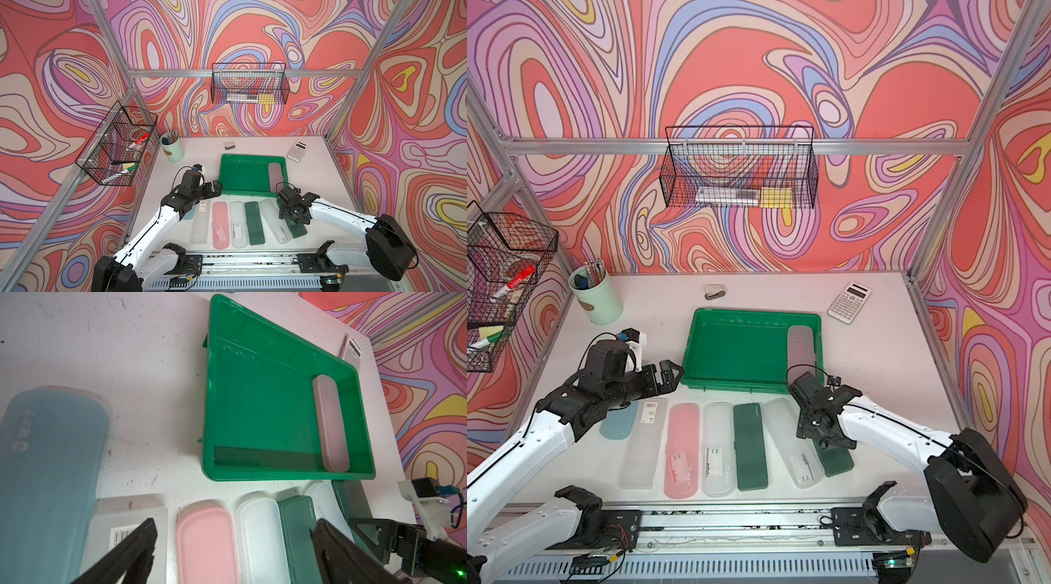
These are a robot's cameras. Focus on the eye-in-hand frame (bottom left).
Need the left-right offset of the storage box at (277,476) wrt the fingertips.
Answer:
Right 6 centimeters
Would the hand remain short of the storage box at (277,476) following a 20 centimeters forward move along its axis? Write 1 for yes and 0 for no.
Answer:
0
